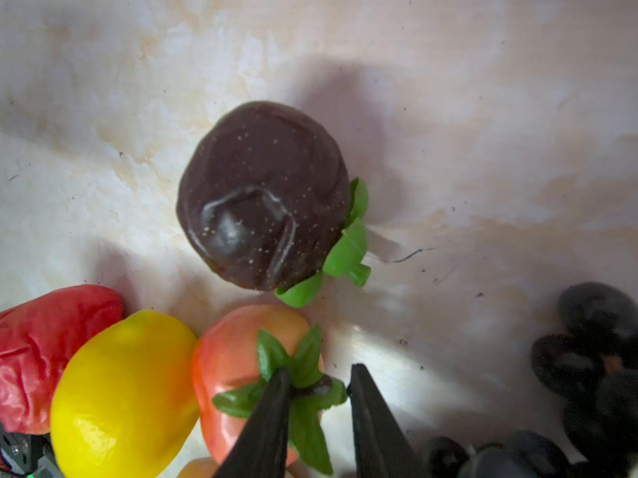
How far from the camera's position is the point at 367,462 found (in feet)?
0.237

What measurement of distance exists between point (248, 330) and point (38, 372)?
0.119m

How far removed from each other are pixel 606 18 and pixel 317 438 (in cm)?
15.8

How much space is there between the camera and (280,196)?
0.073m

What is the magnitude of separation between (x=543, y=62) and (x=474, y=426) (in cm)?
13.0

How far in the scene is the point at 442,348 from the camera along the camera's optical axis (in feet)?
0.373

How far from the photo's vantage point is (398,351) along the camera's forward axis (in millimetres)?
121

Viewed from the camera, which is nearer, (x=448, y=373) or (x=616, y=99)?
(x=616, y=99)

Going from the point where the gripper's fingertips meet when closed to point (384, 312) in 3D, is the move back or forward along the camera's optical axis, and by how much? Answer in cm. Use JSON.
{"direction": "forward", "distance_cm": 2.4}

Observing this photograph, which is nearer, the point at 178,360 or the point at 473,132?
the point at 473,132

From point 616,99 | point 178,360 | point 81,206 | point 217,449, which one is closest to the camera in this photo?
point 616,99

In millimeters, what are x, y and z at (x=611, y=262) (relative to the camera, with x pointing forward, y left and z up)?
(89, -97, -7)

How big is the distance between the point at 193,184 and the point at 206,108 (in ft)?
0.278

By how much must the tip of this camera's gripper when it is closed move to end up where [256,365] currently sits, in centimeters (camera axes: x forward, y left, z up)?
(0.9, 2.5, 0.2)

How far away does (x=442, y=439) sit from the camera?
11.2 cm

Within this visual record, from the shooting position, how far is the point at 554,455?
0.282 feet

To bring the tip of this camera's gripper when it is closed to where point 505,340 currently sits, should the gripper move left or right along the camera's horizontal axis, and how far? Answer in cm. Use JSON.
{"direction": "right", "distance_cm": 7.1}

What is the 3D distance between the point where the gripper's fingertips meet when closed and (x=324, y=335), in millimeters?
38

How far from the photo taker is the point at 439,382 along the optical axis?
0.116 metres

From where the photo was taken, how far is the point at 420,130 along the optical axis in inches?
4.10

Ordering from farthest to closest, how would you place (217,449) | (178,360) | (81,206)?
(81,206) → (178,360) → (217,449)

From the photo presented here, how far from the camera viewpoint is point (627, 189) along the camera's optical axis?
0.084 metres

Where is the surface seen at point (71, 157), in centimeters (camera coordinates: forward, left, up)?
(19.5, 18.1, 5.6)

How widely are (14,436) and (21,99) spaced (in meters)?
0.299

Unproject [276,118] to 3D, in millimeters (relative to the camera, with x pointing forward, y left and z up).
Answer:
(76, 12, 32)

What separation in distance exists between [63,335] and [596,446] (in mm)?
232

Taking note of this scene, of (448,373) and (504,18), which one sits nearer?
(504,18)
